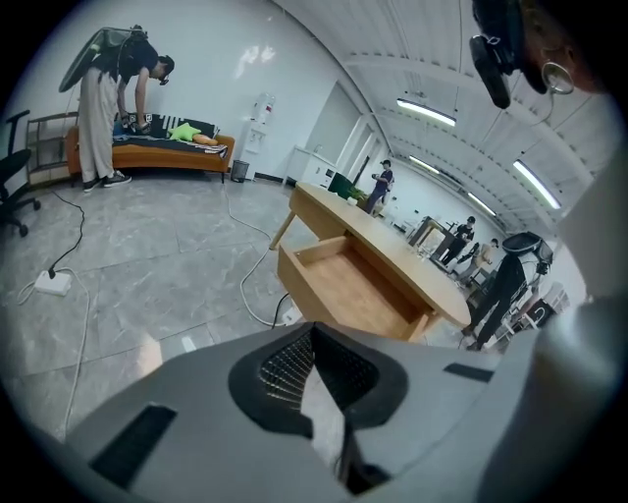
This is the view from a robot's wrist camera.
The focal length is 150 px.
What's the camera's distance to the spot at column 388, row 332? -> 325 mm
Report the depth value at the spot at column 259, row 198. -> 1585 mm
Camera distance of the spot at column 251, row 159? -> 1860 mm
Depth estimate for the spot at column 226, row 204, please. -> 1147 mm
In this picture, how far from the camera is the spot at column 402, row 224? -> 5132 mm
